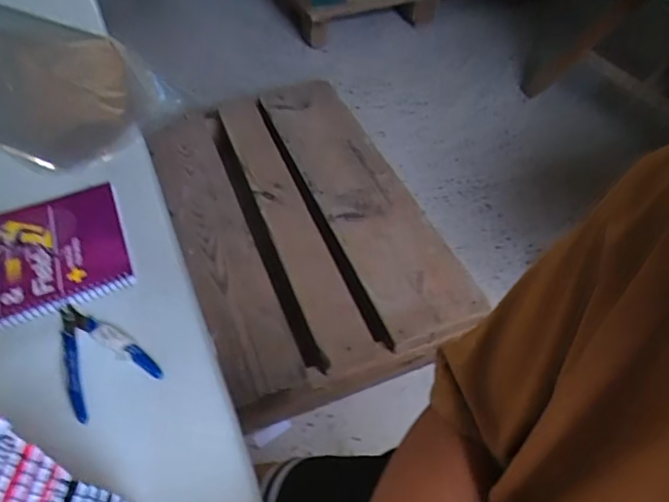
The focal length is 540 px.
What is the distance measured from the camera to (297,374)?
1.163 metres

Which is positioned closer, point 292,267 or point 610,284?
point 610,284

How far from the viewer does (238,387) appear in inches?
43.73

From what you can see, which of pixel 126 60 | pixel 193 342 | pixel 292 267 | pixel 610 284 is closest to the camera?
pixel 610 284

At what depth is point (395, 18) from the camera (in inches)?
94.16

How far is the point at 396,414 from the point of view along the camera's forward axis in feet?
4.189

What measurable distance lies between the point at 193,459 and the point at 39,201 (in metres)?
0.361

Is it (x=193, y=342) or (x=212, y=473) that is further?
(x=193, y=342)

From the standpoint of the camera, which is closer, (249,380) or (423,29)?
(249,380)

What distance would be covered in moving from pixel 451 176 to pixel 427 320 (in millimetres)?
713

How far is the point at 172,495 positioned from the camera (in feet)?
1.249

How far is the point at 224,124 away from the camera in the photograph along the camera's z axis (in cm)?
170.1

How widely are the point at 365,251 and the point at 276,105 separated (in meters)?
0.684

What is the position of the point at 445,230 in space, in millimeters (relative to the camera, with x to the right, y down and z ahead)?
(329, -62, 1622)

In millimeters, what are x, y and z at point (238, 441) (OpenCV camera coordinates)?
(-75, 149, 420)

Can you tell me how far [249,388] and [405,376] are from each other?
38.5 centimetres

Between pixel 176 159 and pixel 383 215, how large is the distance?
65.2cm

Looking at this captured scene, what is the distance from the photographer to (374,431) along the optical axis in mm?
1264

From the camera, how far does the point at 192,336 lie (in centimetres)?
47.1

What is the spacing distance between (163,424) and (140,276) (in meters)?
0.150

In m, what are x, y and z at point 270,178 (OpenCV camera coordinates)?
(-0.182, -0.206, 1.534)

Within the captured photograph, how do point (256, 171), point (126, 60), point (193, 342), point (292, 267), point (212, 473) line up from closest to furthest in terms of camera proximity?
point (212, 473), point (193, 342), point (126, 60), point (292, 267), point (256, 171)

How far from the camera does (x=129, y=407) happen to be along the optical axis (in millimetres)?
422
